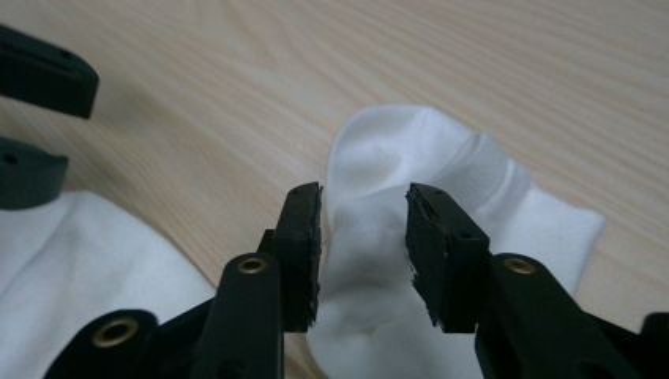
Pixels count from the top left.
Question: Locate a white sock and estimate the distance from the camera (centimetres).
Answer: (x=368, y=225), 10 cm

Question: Could you estimate how far pixel (x=581, y=138) is from the camera (centimetres)? No need to be exact. Number only.
Answer: 15

